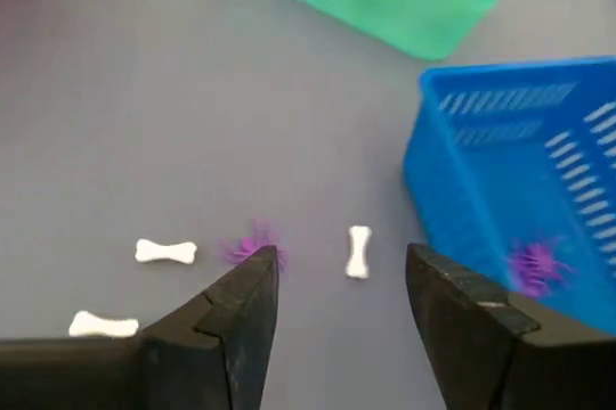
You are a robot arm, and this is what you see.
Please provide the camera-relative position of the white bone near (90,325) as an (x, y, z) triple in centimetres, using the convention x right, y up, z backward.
(-8.4, -4.7, -14.4)
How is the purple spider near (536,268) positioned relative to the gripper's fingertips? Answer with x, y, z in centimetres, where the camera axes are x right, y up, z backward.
(10.2, -1.4, -7.4)
